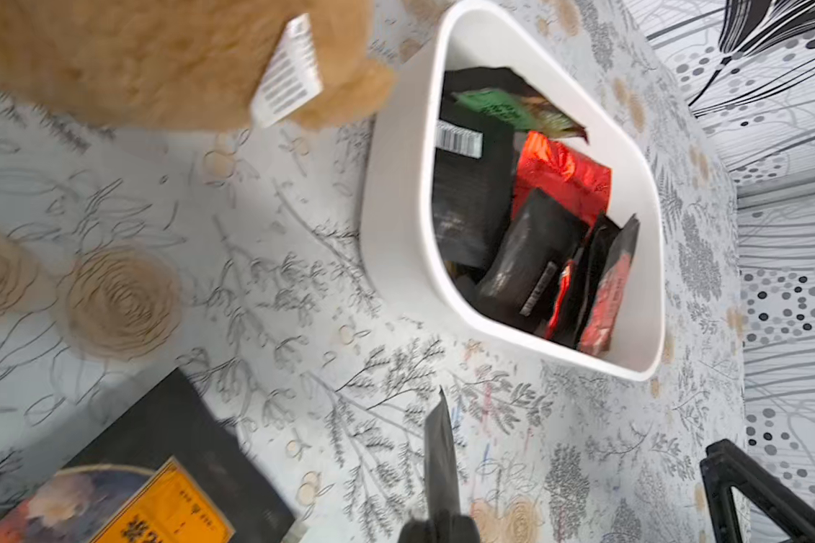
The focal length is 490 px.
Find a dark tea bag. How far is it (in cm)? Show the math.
Location: (477, 160)
Edges: (460, 266), (481, 114)
Size in the image = sqrt((481 - 460)**2 + (266 - 114)**2) = 153 px
Actual size ~ 8.7 cm
Depth = focal length * actual size / size in the image = 490 * 8.7 / 153 = 27.9 cm
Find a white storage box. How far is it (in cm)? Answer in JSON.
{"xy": [482, 37], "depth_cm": 26.7}
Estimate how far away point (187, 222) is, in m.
0.20
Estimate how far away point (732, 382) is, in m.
0.65
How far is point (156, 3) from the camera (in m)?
0.12
